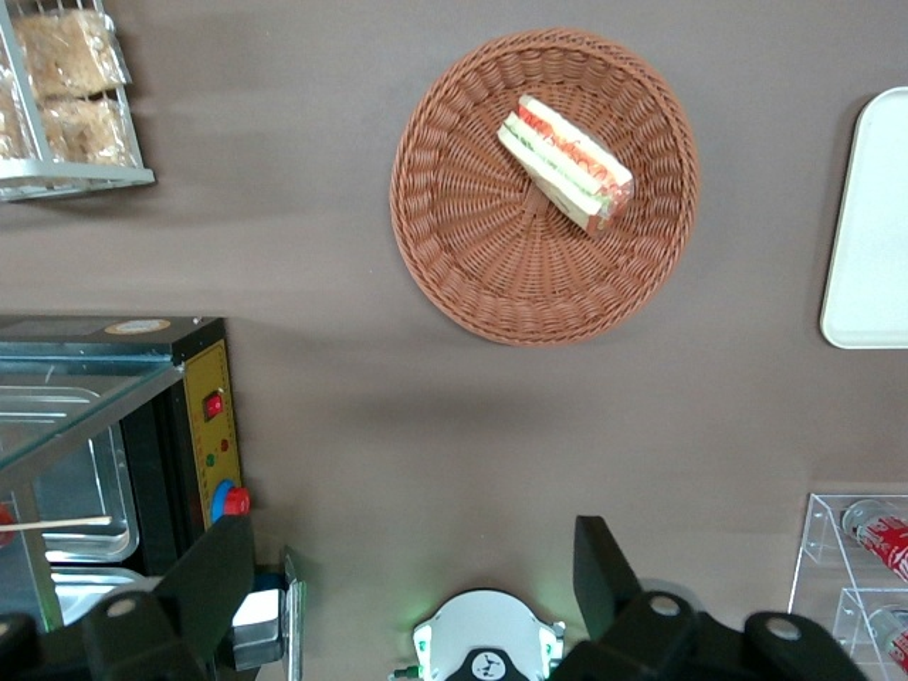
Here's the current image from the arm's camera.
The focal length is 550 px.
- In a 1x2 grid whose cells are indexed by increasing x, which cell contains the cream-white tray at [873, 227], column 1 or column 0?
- column 1
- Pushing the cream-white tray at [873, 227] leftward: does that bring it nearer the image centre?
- yes
